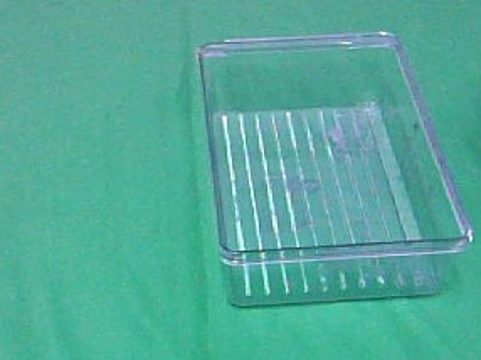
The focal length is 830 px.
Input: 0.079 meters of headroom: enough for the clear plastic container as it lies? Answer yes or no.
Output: yes
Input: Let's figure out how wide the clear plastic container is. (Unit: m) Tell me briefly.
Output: Maybe 0.141 meters.
